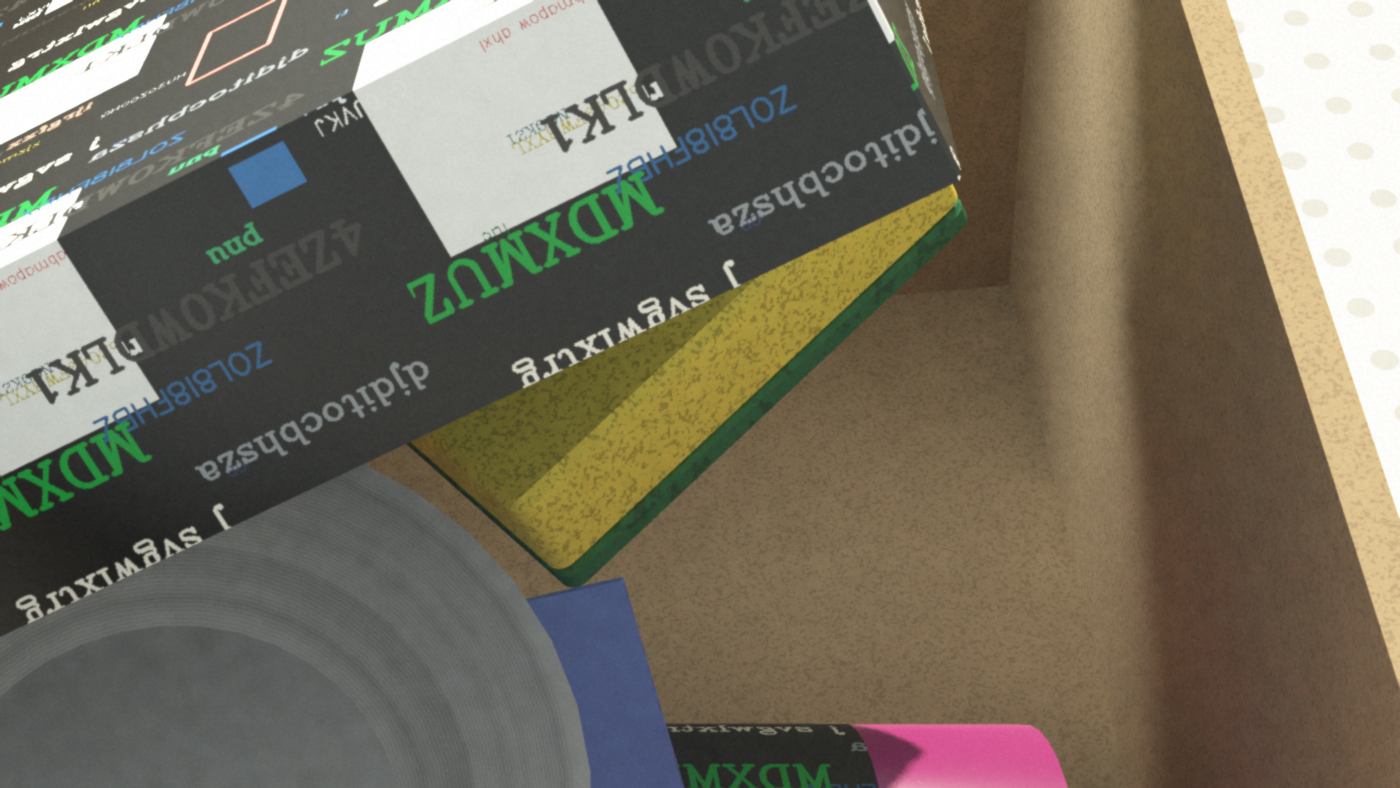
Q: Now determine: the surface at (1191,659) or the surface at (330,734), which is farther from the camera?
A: surface at (1191,659)
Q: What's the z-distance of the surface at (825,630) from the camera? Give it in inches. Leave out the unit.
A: 30.3
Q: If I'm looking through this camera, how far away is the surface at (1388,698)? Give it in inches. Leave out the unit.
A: 19.3
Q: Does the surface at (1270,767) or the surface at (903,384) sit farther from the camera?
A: surface at (903,384)
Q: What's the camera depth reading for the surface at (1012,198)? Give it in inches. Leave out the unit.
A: 32.5
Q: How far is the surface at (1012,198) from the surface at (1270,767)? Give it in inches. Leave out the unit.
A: 10.9
